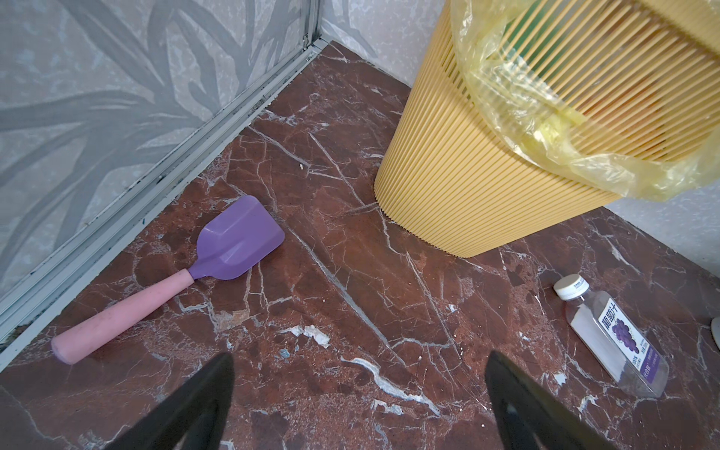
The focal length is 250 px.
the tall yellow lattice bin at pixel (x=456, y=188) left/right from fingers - 10.1 centimeters right
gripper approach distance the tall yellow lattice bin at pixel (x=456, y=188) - 17.9 centimeters
